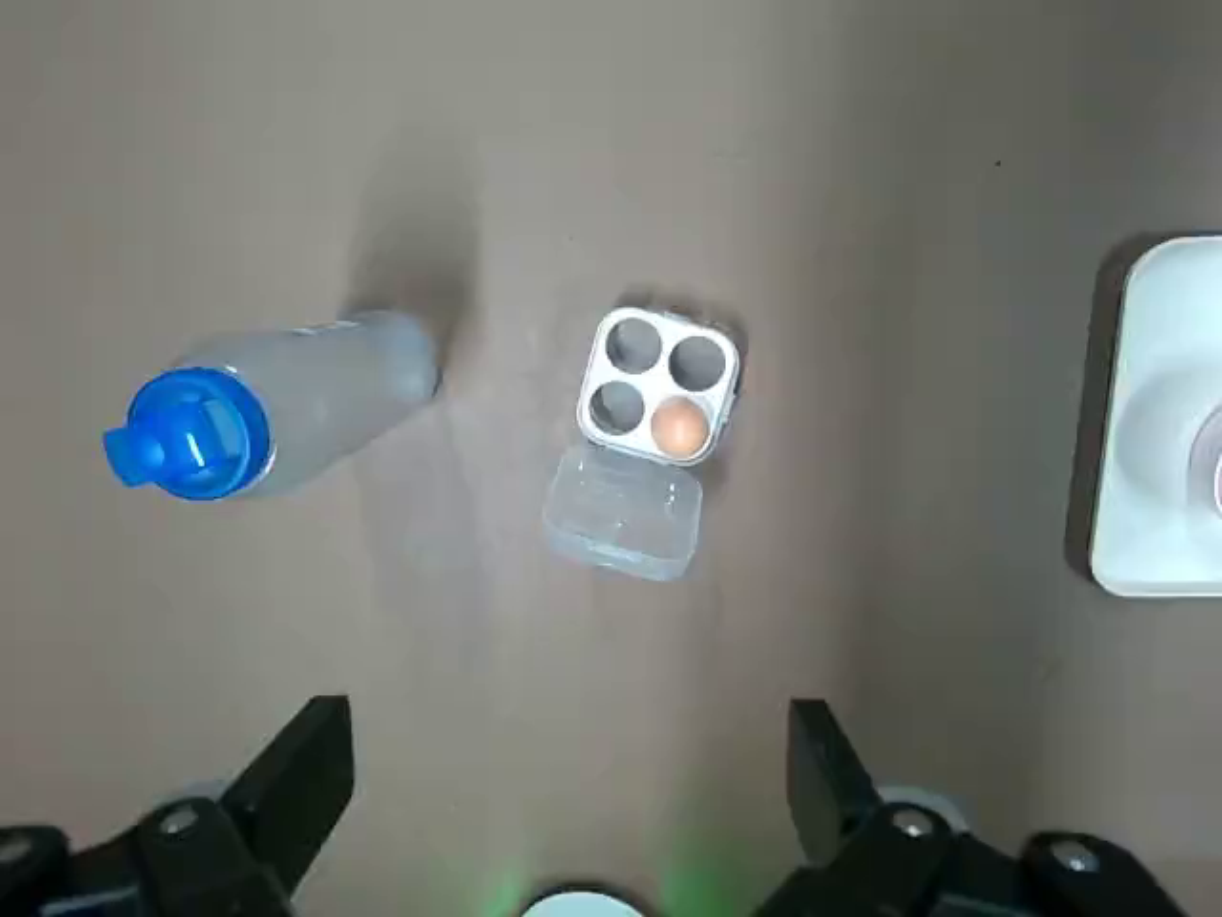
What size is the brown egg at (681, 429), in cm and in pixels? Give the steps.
Physical span: about 4.2 cm
Edge pixels: (658, 406), (700, 448)
Span in the image = sqrt((700 - 658)^2 + (448 - 406)^2) = 59 px
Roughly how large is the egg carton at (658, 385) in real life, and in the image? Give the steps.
Physical span: about 10.7 cm
Edge pixels: (586, 366), (730, 405)
Span in the image = sqrt((730 - 586)^2 + (405 - 366)^2) = 149 px
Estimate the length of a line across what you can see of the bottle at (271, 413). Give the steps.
Physical span: about 8.6 cm
Edge pixels: (259, 333), (284, 490)
Span in the image = sqrt((284 - 259)^2 + (490 - 333)^2) = 159 px
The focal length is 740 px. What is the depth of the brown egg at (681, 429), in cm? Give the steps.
Distance from the camera = focal length * physical span / span in the image = 740 * 4.2 / 59 = 52.7 cm
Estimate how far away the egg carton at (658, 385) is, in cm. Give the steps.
Distance from the camera = focal length * physical span / span in the image = 740 * 10.7 / 149 = 53.1 cm
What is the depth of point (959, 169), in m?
0.51
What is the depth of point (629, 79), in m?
0.51
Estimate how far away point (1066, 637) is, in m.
0.59
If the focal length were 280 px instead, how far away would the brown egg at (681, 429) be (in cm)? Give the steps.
Distance from the camera = focal length * physical span / span in the image = 280 * 4.2 / 59 = 19.9 cm
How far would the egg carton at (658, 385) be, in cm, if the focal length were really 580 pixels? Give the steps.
Distance from the camera = focal length * physical span / span in the image = 580 * 10.7 / 149 = 41.7 cm
